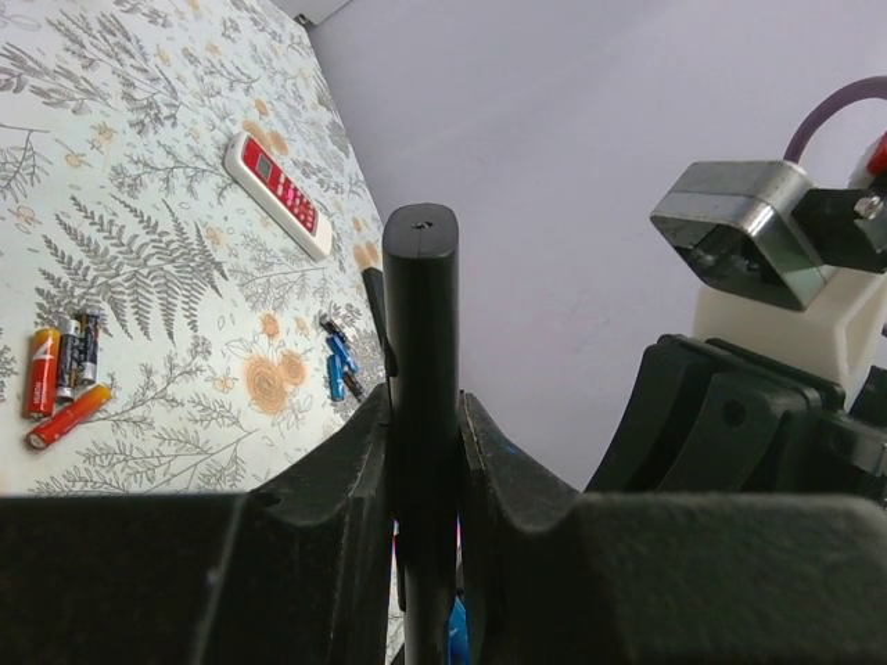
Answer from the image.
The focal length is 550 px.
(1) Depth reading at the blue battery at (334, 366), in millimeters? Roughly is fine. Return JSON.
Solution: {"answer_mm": 493}
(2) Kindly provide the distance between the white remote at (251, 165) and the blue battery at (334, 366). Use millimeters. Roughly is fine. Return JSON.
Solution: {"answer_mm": 189}
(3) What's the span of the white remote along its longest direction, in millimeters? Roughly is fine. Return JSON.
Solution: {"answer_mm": 133}
